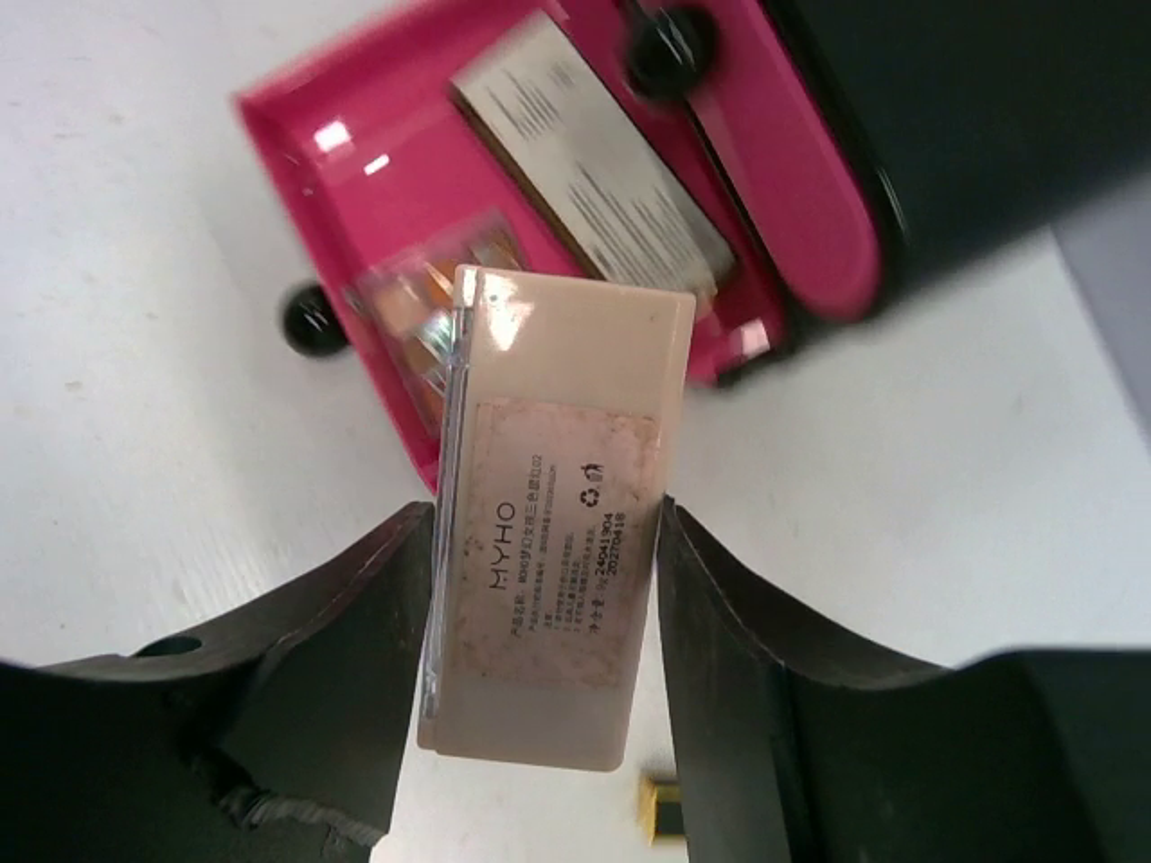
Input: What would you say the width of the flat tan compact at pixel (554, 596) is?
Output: 4.2 centimetres
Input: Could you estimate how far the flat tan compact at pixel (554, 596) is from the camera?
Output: 14.0 centimetres
